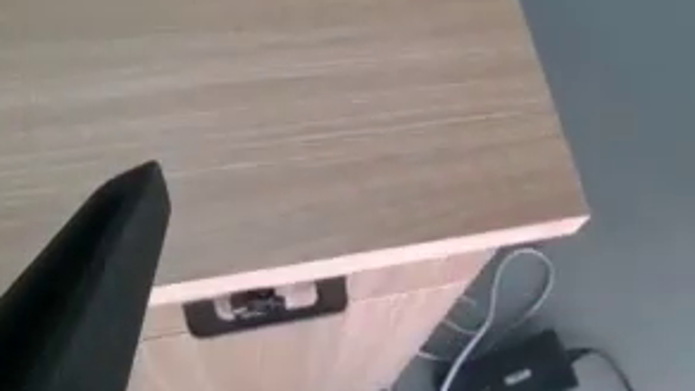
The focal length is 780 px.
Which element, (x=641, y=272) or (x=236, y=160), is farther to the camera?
(x=641, y=272)

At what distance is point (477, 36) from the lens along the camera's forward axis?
0.544m

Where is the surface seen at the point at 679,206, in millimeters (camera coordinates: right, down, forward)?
(612, 19, 1382)

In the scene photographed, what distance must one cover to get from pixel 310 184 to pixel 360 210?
34 millimetres

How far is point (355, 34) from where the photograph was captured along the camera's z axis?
0.530 metres

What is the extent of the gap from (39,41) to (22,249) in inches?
5.41

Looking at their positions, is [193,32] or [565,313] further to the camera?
[565,313]

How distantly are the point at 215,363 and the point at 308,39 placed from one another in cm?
26.7

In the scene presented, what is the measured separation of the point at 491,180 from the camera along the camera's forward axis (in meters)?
0.492

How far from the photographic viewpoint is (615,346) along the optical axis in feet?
4.099

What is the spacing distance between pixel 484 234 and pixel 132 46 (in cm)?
25.1

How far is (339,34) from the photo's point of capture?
52.8 centimetres

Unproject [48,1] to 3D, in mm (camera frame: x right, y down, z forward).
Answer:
(-188, -123, 508)

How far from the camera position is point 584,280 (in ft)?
4.247

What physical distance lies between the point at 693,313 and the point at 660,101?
1.421 ft

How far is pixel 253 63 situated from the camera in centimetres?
50.9

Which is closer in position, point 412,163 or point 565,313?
point 412,163

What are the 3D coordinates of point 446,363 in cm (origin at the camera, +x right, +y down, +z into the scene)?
(15.5, 26.2, 119.2)

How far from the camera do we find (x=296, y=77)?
1.666 ft

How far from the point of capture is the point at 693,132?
145.8 centimetres

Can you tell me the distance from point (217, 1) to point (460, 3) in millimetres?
170
